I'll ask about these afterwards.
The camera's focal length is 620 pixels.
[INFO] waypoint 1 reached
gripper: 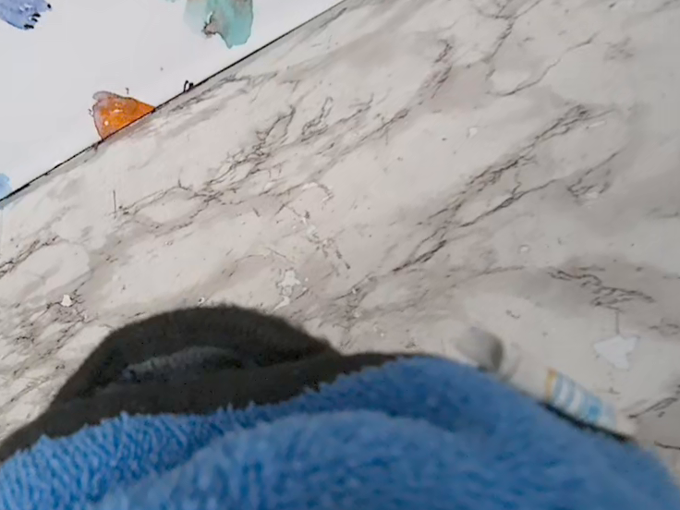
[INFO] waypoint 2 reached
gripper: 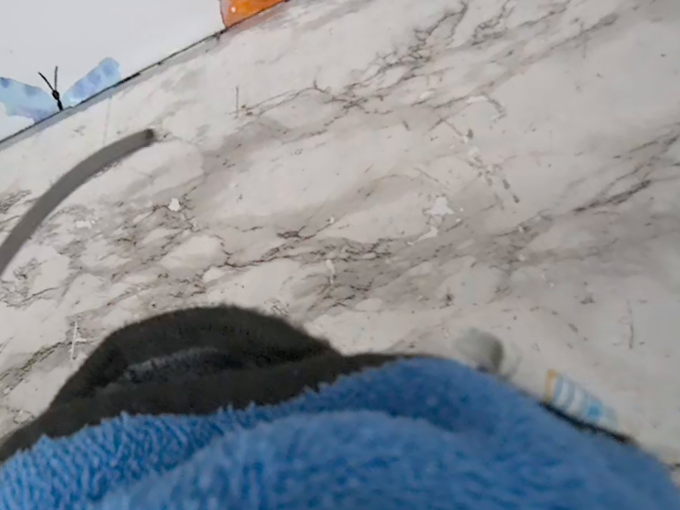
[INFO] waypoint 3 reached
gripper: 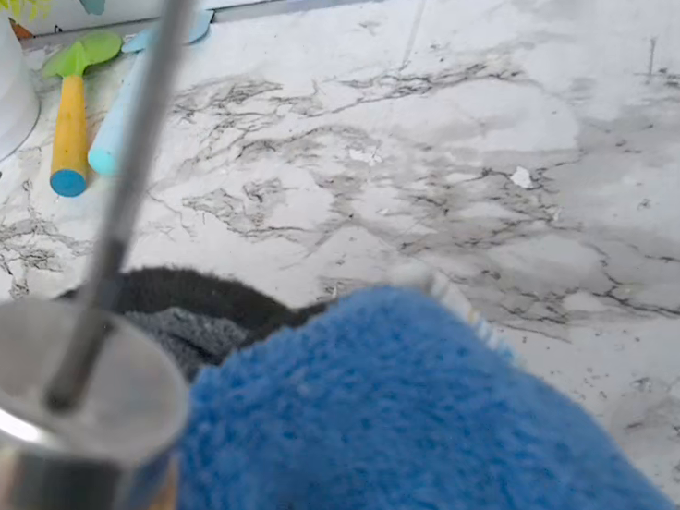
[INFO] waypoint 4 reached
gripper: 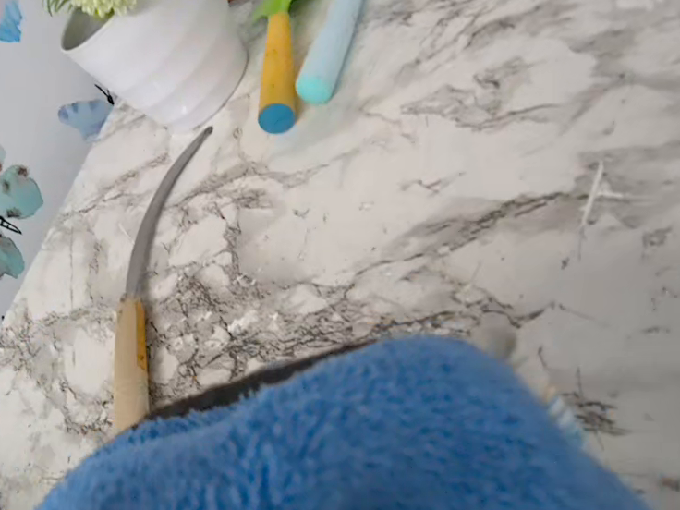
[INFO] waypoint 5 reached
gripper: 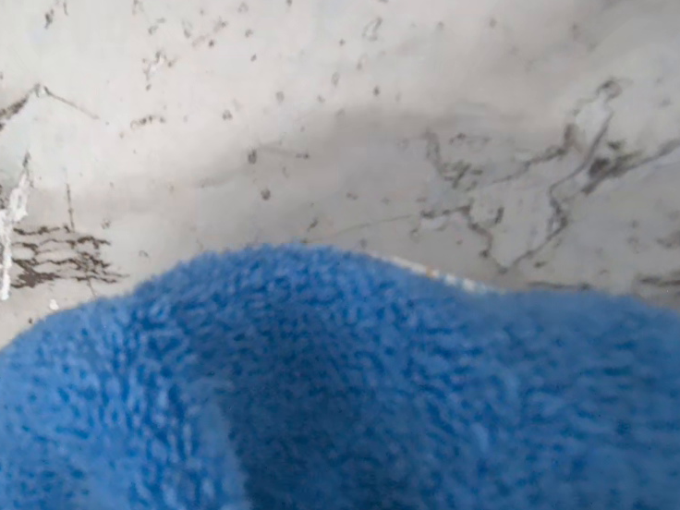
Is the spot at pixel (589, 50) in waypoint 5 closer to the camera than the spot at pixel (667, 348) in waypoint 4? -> yes
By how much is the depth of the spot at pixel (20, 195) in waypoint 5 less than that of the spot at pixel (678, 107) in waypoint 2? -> 19.6 cm
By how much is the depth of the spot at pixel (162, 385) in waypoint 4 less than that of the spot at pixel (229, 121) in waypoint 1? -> 10.2 cm
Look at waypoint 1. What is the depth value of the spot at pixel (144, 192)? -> around 47.4 cm
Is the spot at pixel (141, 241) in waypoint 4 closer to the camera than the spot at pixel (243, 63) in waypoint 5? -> no
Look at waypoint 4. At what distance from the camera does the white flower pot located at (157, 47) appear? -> around 46.8 cm
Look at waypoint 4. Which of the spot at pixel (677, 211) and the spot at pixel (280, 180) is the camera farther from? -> the spot at pixel (280, 180)
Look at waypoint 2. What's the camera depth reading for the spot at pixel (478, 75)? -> around 40.3 cm
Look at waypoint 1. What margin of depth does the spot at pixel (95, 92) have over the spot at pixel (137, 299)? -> around 12.8 cm
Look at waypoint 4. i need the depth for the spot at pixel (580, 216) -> around 30.4 cm
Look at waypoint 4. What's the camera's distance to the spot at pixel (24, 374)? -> around 48.9 cm
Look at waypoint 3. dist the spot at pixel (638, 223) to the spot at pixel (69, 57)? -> around 41.0 cm
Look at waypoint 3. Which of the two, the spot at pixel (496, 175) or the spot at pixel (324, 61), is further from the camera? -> the spot at pixel (324, 61)
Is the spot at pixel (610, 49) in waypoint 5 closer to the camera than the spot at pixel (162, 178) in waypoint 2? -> yes
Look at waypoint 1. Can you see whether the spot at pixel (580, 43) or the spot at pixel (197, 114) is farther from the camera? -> the spot at pixel (197, 114)
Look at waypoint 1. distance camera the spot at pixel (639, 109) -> around 38.1 cm
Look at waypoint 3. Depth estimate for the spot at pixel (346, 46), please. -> around 45.1 cm
